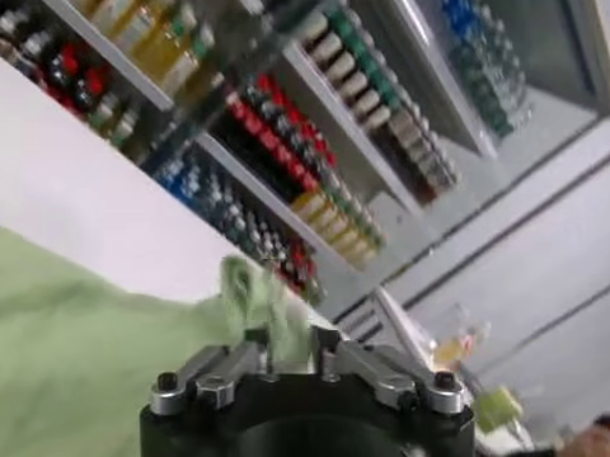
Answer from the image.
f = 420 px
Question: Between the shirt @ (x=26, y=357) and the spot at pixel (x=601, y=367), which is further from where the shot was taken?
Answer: The spot at pixel (x=601, y=367)

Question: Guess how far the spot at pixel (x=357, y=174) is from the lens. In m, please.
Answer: About 1.88 m

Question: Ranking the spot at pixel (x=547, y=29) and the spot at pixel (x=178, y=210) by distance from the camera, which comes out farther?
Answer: The spot at pixel (x=547, y=29)

